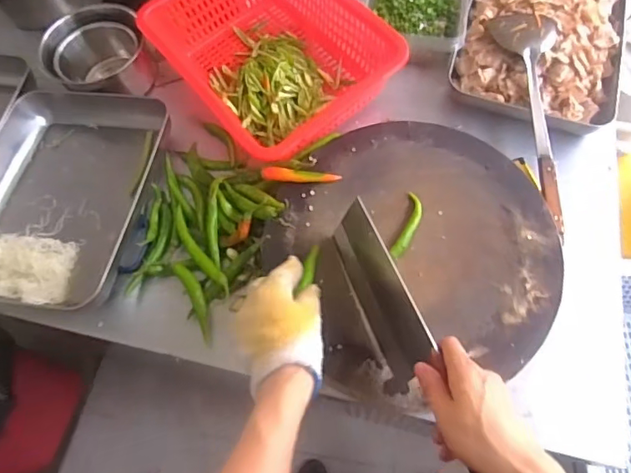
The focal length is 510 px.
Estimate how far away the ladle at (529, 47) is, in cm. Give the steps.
Edges: (488, 21), (562, 238)
Real span ~ 31.6 cm
Span in pixels = sqrt((562 - 488)**2 + (238 - 21)**2) = 229 px
Distance = focal length * real span / span in pixels = 510 * 31.6 / 229 = 70.4 cm
